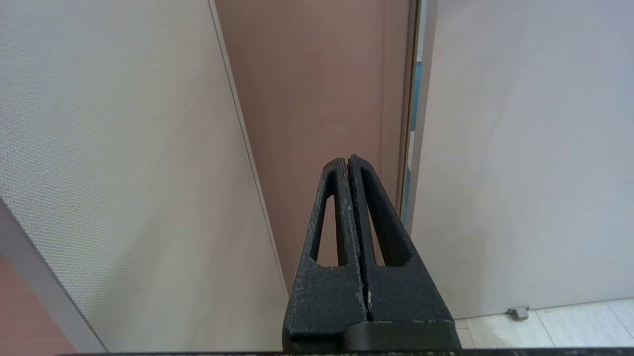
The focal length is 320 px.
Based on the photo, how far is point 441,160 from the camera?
1.889ft

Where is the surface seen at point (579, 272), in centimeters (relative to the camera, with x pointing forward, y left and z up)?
(75.8, -62.0, -21.2)

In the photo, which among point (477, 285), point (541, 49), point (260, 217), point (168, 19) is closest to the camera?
point (168, 19)

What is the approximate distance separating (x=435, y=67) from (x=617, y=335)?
2.703ft

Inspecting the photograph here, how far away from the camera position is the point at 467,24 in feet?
1.488

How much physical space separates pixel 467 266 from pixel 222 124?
62.5 cm

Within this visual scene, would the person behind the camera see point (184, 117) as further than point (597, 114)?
No

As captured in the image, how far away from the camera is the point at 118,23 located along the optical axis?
0.264 meters

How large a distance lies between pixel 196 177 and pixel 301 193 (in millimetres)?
389

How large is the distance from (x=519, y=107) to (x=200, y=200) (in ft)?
1.640

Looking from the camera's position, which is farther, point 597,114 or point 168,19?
point 597,114

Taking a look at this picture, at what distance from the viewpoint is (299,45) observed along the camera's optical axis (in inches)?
22.23

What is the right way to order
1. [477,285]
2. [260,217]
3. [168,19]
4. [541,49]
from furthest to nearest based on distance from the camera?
1. [477,285]
2. [260,217]
3. [541,49]
4. [168,19]

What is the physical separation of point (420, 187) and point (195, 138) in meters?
0.417

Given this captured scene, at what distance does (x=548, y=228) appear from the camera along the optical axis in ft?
2.201

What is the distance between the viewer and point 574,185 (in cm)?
60.1

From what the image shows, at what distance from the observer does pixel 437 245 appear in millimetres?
702

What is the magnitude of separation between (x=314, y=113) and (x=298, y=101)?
0.041 metres

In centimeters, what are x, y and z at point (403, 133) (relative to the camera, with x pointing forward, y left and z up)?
(62.2, -16.6, 9.7)

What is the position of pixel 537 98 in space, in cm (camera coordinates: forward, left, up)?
(50.3, -34.6, 13.4)

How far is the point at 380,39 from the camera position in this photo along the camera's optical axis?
22.14 inches

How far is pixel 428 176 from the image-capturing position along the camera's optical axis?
0.596m
